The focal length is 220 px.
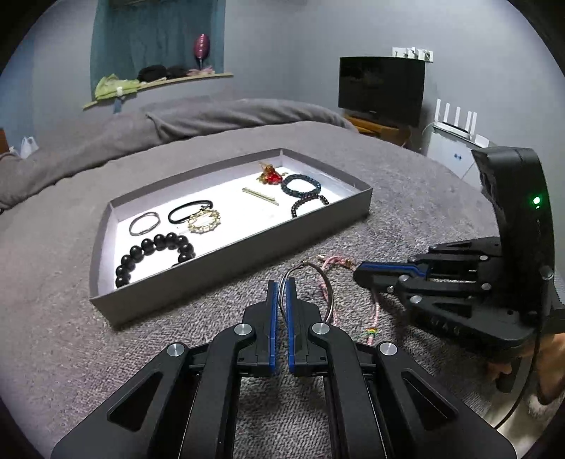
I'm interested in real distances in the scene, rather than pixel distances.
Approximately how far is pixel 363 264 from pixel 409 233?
9.6 cm

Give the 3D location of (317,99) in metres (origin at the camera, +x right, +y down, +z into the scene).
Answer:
(0.355, -1.381, 1.918)

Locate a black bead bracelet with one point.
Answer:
(155, 254)

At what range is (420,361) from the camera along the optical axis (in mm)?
111

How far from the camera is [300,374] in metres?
0.067

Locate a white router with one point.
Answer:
[456, 120]

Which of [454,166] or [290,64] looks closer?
[454,166]

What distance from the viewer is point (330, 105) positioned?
71.32 inches

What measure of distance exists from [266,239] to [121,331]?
0.141 meters

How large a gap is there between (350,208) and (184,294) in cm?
17.7

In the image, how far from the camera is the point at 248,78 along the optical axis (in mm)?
1941

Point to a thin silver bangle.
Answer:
(330,293)

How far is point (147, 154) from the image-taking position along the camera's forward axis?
53.4cm

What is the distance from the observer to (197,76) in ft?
5.598

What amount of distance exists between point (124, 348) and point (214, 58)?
102.33 inches

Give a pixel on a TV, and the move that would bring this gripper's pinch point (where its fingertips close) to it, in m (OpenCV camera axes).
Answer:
(381, 88), offset (0.651, -0.984, 0.960)

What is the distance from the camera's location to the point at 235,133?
643mm

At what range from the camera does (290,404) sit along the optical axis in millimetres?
99

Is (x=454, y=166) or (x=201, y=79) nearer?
(x=454, y=166)

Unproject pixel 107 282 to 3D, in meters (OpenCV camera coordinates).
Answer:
(-0.160, 0.045, 0.147)

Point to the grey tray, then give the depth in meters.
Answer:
[230, 265], 0.160 meters

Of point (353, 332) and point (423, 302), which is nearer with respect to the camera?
point (423, 302)
